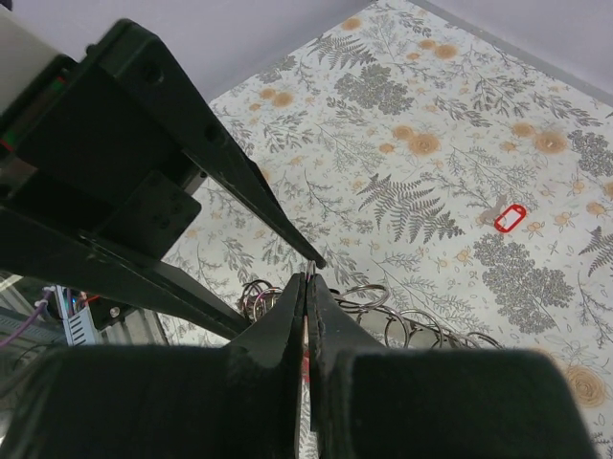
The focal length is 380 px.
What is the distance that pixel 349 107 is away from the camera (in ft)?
2.12

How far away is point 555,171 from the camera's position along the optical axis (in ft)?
1.64

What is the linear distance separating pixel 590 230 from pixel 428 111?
289mm

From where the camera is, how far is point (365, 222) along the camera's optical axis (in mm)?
528

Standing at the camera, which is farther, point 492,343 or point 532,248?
point 532,248

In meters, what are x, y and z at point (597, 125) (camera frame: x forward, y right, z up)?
(0.520, 0.403, 0.152)

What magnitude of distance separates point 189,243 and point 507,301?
44.5 cm

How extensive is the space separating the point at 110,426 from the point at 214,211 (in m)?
0.59

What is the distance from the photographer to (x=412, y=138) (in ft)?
1.91

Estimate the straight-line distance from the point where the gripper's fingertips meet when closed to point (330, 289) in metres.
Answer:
0.34

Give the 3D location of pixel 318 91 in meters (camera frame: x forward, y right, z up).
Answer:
(0.685, 0.016, 0.262)

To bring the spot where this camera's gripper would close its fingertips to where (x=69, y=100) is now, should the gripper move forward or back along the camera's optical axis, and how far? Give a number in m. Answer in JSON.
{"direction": "back", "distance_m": 0.025}

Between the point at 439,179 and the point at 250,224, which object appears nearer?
the point at 439,179

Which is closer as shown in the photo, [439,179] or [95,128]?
[95,128]

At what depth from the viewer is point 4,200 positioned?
0.12 m

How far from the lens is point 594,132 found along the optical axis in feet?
1.69

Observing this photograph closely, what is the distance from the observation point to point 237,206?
0.59 m

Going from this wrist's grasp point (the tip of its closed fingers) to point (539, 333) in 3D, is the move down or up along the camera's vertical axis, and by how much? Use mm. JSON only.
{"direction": "down", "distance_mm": 91}

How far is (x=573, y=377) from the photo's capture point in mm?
381

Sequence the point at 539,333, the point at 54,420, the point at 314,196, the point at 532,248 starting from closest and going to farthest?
the point at 54,420
the point at 539,333
the point at 532,248
the point at 314,196

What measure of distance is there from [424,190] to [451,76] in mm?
240

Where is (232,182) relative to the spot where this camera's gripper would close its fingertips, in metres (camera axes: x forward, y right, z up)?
(0.010, -0.032, 0.041)

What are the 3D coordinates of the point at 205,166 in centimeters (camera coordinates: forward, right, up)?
(15.6, -4.3, 2.8)

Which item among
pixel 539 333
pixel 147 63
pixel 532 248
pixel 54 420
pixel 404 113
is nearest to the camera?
pixel 54 420

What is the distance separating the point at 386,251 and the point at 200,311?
14.42 inches

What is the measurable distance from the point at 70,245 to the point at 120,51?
71mm

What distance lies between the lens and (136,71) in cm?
12.5
